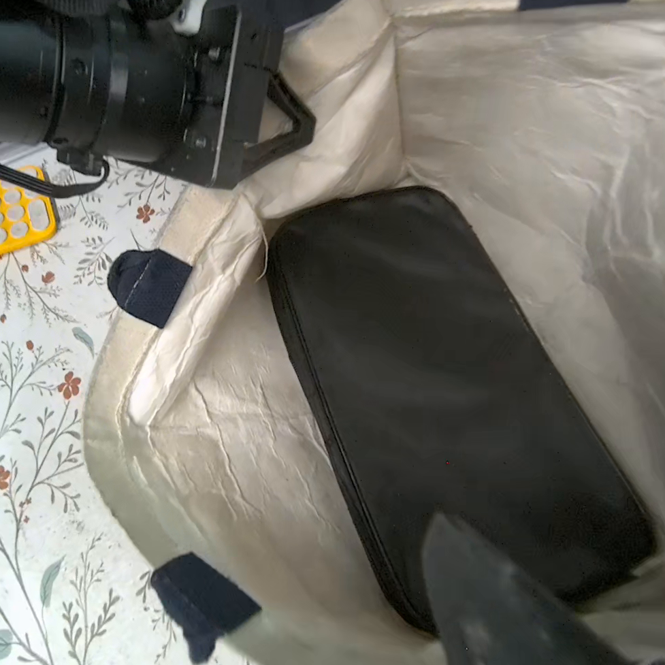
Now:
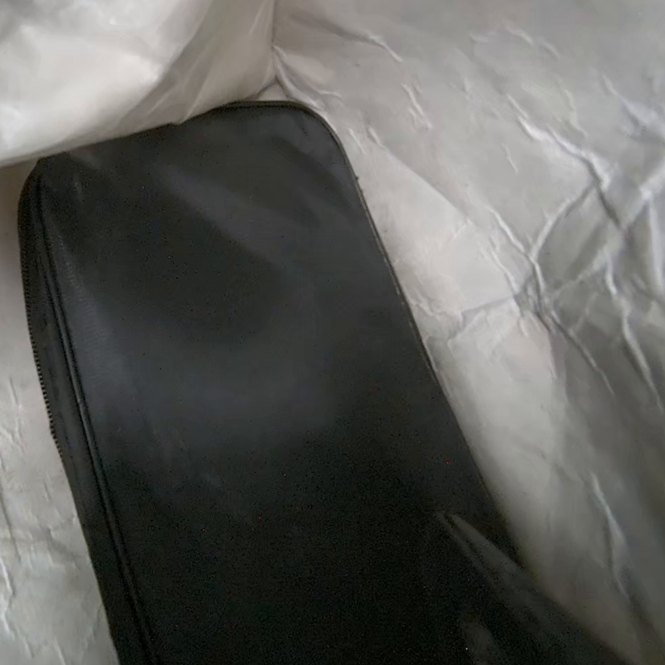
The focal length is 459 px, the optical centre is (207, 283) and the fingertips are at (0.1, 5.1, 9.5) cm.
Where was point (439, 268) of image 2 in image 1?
[532, 272]
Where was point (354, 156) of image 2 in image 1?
[466, 211]
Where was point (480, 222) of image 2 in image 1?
[550, 235]
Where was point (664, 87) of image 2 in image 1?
[603, 143]
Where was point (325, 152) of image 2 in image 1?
[444, 211]
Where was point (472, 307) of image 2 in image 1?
[558, 293]
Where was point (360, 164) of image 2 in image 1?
[471, 215]
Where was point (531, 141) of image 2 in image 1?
[560, 180]
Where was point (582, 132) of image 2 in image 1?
[579, 170]
